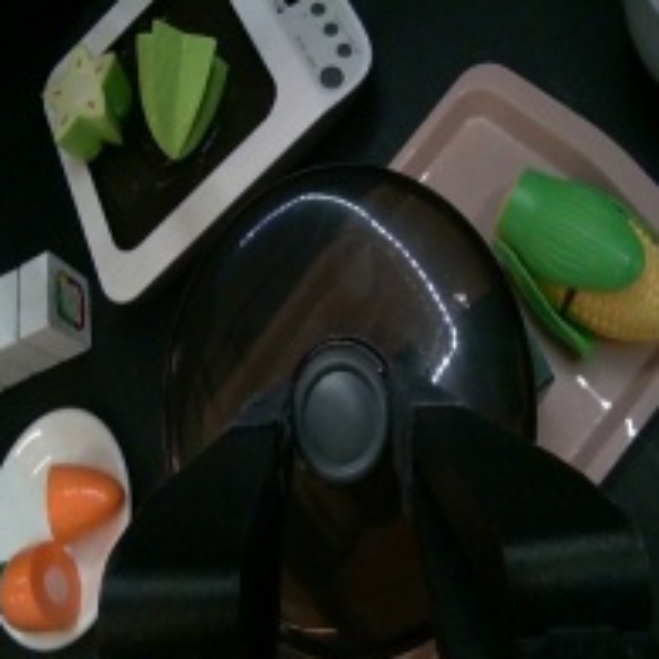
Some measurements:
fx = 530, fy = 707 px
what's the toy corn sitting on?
The toy corn is on the pink tray.
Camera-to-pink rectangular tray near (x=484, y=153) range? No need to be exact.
I'd say 292 mm.
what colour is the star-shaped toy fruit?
The star-shaped toy fruit is light green.
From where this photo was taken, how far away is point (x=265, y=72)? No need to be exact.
Estimated at 312 mm.
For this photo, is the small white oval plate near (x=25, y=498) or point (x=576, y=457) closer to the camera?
Point (x=576, y=457) is nearer.
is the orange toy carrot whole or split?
split in two pieces
